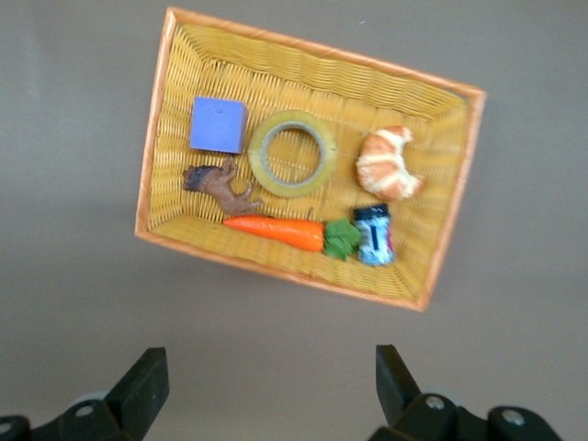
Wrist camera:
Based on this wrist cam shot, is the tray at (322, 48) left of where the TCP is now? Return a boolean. false
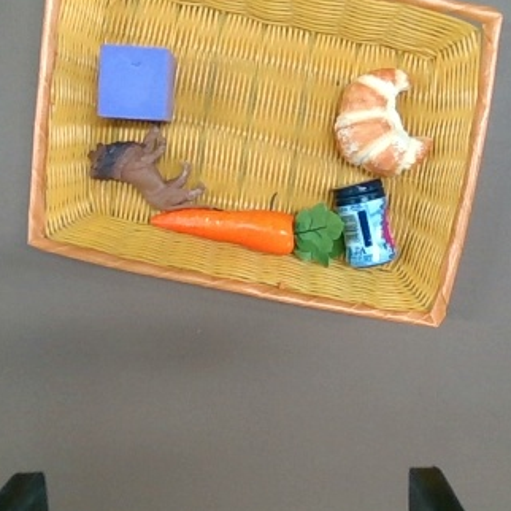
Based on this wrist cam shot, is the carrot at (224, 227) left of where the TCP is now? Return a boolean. true
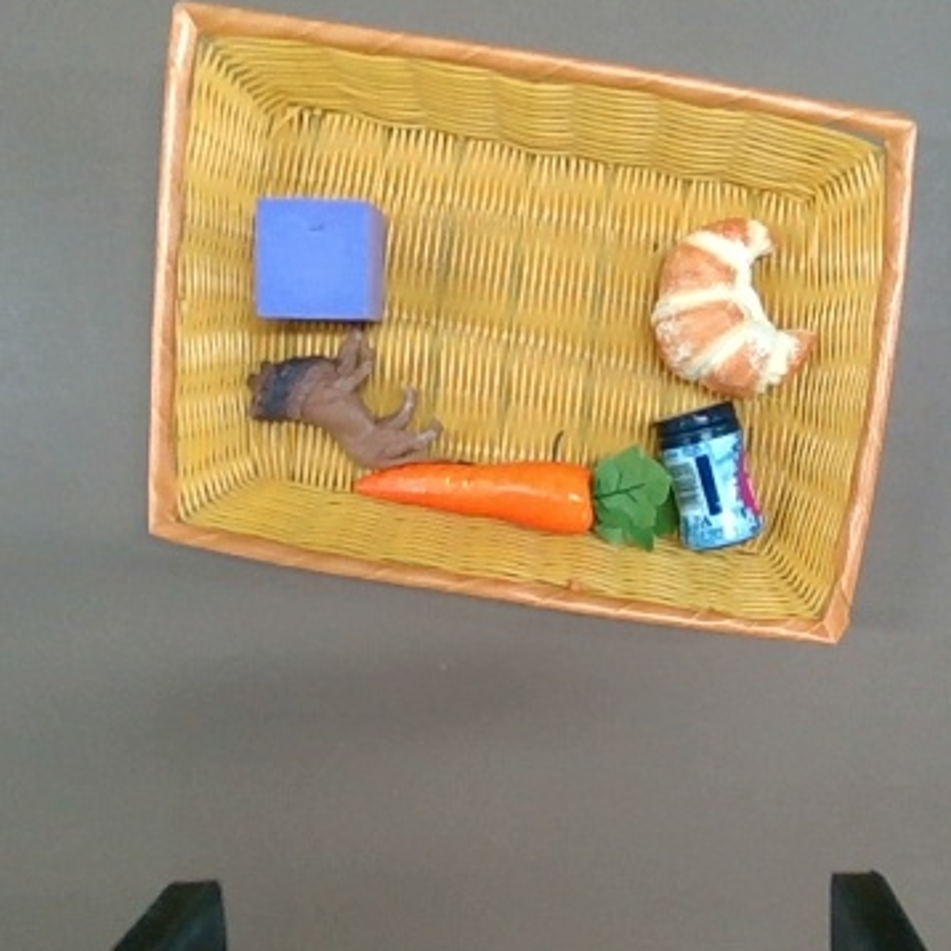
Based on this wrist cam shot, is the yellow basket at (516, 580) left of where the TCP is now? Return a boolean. true
